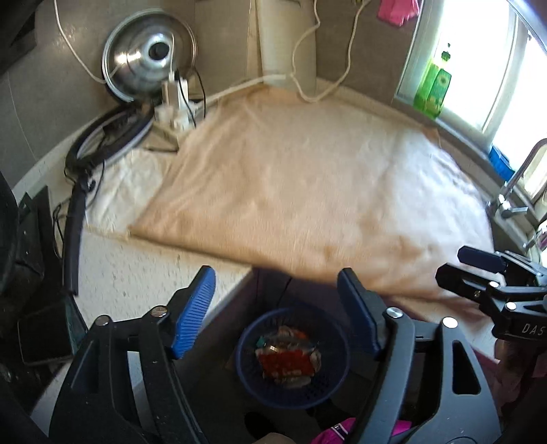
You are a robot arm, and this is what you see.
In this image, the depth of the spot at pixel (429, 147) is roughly 45cm.
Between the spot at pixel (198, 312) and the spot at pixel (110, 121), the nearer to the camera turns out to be the spot at pixel (198, 312).
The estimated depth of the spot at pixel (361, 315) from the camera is 8cm.
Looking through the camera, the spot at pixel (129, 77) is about 35cm away.
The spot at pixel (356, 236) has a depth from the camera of 25cm.
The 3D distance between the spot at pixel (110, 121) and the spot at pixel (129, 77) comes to 12cm.
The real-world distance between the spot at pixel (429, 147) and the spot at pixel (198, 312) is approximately 65cm.
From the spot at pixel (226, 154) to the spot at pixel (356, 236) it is 24cm.
